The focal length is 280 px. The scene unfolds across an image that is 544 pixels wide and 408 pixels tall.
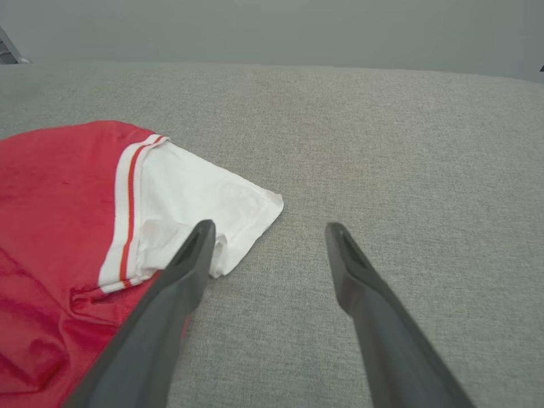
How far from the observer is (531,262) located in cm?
18.8

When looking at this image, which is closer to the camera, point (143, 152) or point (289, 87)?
point (143, 152)

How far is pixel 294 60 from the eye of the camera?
554mm

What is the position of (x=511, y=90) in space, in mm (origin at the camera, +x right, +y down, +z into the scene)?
(275, -130, 318)

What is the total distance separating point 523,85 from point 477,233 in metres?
0.261

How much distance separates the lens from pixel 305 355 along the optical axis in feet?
0.516

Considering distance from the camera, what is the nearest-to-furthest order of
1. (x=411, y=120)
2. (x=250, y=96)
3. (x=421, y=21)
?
(x=411, y=120), (x=250, y=96), (x=421, y=21)

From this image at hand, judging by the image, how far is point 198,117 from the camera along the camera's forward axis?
0.905ft

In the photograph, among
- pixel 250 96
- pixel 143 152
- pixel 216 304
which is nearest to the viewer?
pixel 216 304

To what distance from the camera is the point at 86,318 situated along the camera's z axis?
153mm

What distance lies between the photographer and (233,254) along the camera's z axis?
18.6cm

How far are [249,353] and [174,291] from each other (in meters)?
0.105

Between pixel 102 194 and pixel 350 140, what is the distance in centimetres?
20.9

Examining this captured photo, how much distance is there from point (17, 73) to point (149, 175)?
0.339 m

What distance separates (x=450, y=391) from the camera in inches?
2.12

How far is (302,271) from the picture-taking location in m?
0.183

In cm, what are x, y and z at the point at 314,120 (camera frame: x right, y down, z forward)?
(4.1, -8.1, 27.2)

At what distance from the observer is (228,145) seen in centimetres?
25.0

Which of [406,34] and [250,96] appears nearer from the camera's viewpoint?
[250,96]

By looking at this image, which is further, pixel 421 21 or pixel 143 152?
pixel 421 21

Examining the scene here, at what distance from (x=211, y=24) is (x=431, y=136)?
46.8 cm

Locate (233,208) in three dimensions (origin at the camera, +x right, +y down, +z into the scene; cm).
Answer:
(-2.8, 0.4, 20.3)
